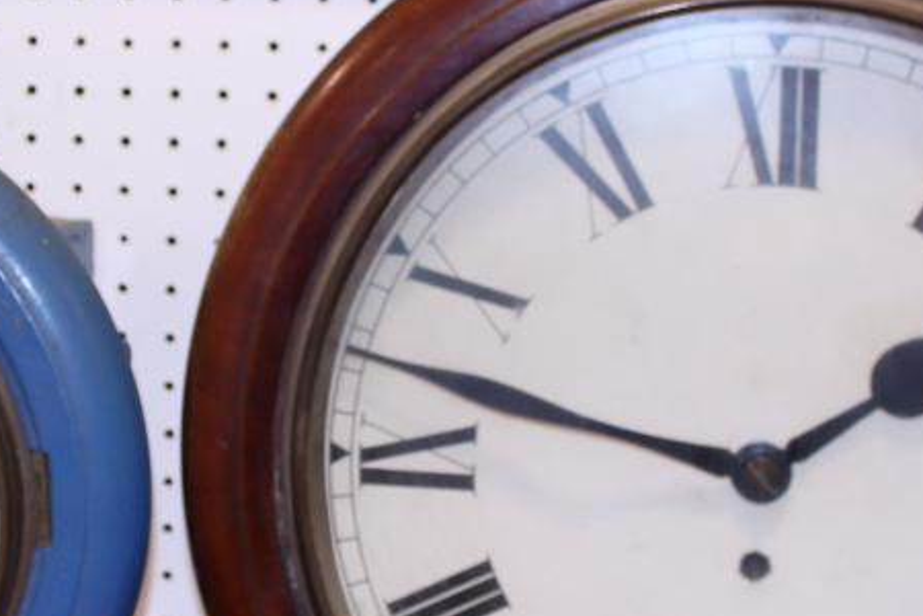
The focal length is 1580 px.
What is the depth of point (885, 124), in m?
0.506
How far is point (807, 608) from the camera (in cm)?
52.2
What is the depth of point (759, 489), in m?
0.510
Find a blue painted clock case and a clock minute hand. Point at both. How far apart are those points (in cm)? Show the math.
Blue painted clock case: pixel (3, 315), depth ~ 50.7 cm
Clock minute hand: pixel (554, 413), depth ~ 51.9 cm
Gap in the image plane ~ 18.1 cm
Depth gap = 51.9 - 50.7 = 1.2 cm
Total distance = sqrt(gap in the image plane**2 + depth gap**2) = sqrt(18.1**2 + 1.2**2) = 18.1 cm
